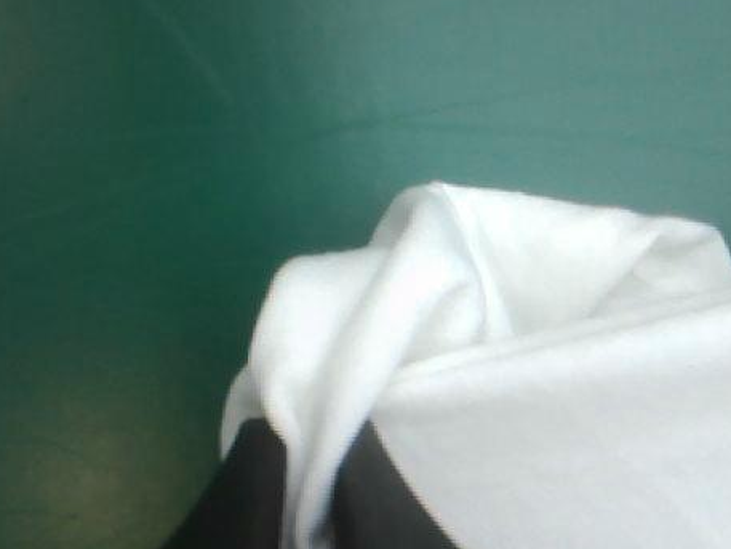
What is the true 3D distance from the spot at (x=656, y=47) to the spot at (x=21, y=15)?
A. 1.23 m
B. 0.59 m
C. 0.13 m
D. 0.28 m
C
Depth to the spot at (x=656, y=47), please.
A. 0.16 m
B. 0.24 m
A
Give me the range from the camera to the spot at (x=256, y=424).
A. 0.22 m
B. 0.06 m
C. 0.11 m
C
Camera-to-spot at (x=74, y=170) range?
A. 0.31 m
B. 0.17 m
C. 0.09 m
B
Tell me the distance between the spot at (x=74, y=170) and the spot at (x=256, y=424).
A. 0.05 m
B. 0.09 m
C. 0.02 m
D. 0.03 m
B
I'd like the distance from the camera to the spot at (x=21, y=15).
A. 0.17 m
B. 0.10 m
A
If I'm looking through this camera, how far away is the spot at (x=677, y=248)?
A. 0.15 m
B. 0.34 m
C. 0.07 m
A
